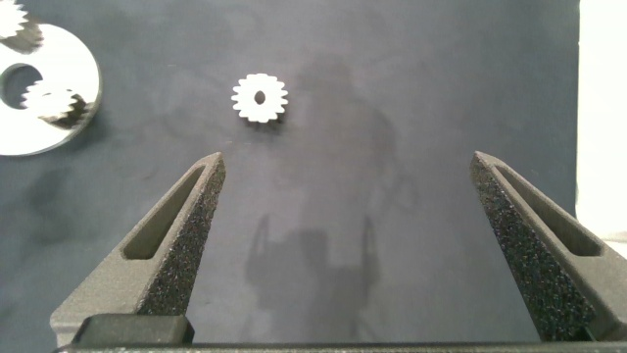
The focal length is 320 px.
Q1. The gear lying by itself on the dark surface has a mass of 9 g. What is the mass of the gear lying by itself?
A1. 9 g

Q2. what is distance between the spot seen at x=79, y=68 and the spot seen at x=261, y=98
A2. 7.6 in

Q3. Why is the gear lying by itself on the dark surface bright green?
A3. It isn't green; it's white.

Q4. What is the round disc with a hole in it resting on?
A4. The dark grey surface.

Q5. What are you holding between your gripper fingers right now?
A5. Your gripper is open and isn't holding anything.

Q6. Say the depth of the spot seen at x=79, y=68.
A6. 12.9 in

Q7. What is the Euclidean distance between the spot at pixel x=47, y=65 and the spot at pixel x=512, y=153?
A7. 19.9 in

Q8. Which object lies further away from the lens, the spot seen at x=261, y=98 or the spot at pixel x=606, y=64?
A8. the spot at pixel x=606, y=64

